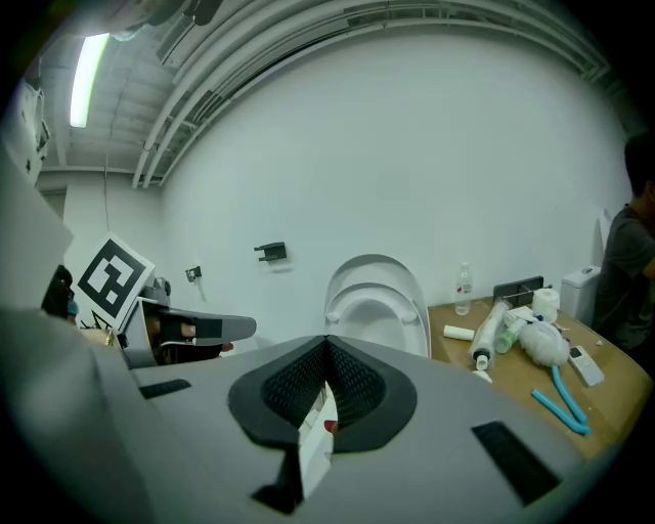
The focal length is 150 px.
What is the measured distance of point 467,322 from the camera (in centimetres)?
45.6

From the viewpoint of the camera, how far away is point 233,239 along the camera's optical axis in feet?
3.406

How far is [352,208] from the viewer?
732mm

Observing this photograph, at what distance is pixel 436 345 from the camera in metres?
0.437

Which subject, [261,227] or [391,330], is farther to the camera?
[261,227]

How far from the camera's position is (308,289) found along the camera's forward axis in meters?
0.875

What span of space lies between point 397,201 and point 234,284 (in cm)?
123.3

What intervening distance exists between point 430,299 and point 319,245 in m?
0.626

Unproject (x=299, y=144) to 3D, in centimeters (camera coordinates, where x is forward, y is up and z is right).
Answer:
(77.1, 68.7, -16.9)

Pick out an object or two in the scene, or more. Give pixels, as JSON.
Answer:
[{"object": "seat", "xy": [376, 304]}]

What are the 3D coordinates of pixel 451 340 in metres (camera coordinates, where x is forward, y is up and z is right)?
(0.402, -0.264, 0.415)

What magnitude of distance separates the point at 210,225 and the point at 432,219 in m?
1.585

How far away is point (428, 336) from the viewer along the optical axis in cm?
39.1

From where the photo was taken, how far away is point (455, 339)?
0.399m

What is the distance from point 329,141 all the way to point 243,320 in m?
0.920

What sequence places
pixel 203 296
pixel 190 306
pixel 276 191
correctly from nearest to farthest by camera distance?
pixel 276 191 < pixel 203 296 < pixel 190 306

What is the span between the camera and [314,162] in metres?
0.758

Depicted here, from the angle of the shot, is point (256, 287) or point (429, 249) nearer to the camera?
point (429, 249)
